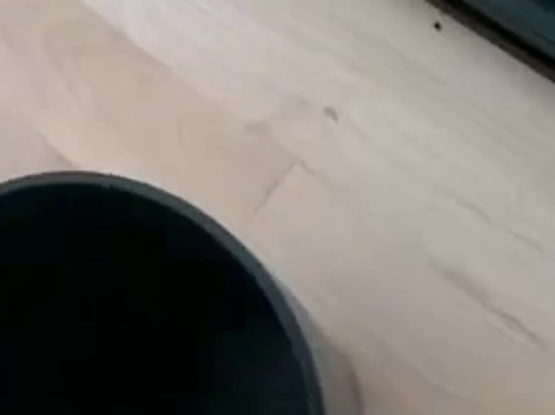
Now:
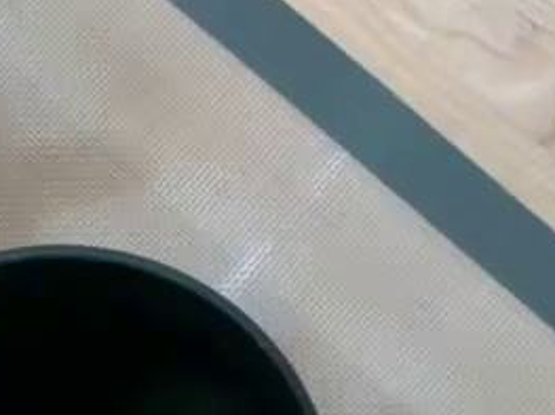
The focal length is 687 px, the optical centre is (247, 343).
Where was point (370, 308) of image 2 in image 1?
out of view
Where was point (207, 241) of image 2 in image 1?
out of view
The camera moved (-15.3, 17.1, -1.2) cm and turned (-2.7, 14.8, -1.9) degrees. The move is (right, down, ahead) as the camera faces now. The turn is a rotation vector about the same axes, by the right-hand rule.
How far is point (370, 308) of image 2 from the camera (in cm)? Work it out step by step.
In image 1: out of view, so can't triangulate
Depth: about 22.3 cm
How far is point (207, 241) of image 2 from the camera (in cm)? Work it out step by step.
In image 1: out of view, so can't triangulate
Depth: about 22.4 cm
